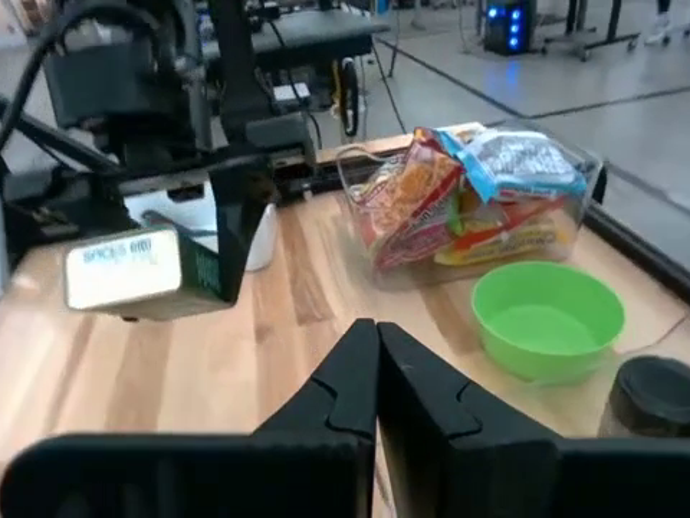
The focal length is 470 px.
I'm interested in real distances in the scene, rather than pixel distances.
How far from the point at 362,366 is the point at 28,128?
68.5 cm

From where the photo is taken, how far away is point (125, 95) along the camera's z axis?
0.22 metres

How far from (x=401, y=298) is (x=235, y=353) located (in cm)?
17.8

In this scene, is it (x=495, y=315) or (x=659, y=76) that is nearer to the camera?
(x=495, y=315)

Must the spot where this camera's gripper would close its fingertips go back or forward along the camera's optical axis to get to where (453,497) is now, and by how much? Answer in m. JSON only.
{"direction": "back", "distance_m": 0.053}

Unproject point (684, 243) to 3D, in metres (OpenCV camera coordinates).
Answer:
(1.393, -0.062, 1.937)

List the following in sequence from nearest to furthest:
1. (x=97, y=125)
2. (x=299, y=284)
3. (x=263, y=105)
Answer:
(x=97, y=125)
(x=299, y=284)
(x=263, y=105)

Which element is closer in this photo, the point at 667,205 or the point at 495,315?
the point at 495,315

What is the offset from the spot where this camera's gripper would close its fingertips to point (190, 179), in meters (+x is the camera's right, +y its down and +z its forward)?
(-0.102, -0.068, 0.174)

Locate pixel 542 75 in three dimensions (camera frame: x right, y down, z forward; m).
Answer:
(1.691, -1.571, 4.041)

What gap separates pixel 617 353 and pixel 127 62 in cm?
41.8

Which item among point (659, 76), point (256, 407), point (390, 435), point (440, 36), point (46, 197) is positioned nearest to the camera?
point (390, 435)

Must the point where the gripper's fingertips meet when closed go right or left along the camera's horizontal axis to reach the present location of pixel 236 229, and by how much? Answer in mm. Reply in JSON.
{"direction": "left", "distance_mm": 70}

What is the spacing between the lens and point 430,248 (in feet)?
1.60

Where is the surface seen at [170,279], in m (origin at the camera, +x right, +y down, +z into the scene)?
(-0.079, 0.009, 0.208)

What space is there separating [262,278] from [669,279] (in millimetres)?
420

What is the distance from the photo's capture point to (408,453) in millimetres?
75

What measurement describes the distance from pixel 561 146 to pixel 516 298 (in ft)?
0.55

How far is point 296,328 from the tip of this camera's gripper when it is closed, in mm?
368

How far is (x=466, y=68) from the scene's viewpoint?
4503 millimetres

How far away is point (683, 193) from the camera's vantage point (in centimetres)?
224.8

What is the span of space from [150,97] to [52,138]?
485 mm

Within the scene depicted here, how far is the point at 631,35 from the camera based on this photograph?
4.41 meters

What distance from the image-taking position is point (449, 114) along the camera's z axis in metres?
3.48

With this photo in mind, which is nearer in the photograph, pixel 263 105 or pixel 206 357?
pixel 206 357

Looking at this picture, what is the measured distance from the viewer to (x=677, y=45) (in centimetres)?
427.5

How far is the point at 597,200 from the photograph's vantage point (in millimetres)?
621
